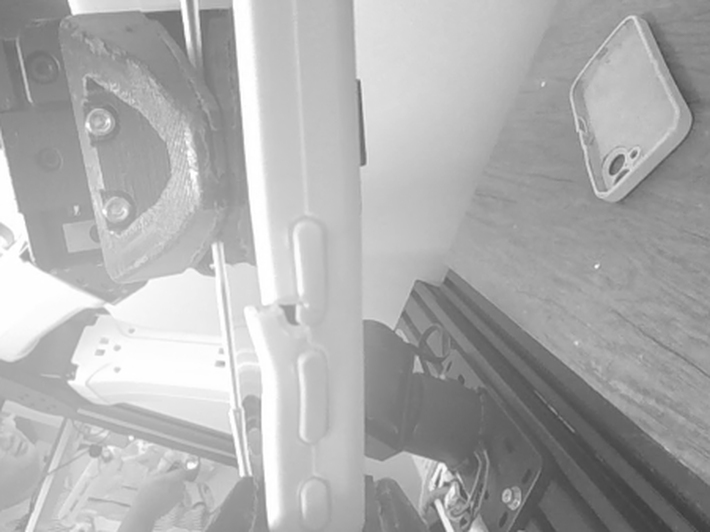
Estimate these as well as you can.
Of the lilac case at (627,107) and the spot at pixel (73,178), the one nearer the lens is the spot at pixel (73,178).
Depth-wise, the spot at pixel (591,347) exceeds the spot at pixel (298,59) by 34.5 centimeters.
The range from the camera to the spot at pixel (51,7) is 21.7 centimeters.
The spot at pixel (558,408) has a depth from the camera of 41.9 centimeters.
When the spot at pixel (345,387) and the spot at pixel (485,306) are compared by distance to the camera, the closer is the spot at pixel (345,387).
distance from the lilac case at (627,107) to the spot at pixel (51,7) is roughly 39.1 centimeters
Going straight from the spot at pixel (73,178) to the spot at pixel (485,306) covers 46.0 centimeters.
